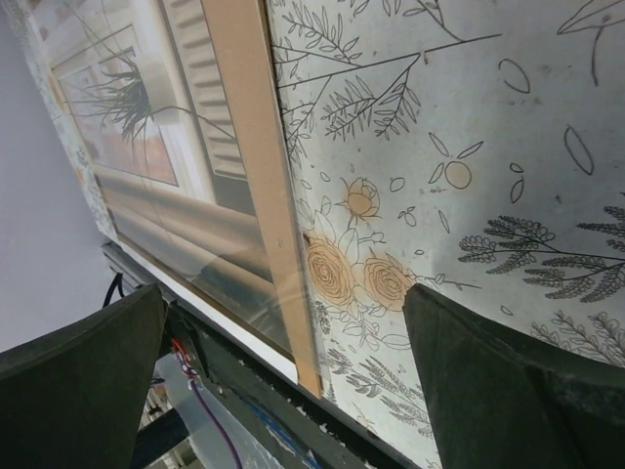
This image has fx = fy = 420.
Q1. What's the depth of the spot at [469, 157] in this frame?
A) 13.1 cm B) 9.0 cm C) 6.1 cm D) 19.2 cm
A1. A

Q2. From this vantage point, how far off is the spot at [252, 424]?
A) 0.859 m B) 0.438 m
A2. B

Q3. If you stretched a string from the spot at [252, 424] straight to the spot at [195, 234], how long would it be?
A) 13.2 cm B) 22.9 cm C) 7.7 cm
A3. B

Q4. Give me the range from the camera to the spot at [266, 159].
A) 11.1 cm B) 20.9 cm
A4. B

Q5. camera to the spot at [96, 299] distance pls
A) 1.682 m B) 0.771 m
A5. B

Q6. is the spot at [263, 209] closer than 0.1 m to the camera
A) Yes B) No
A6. B

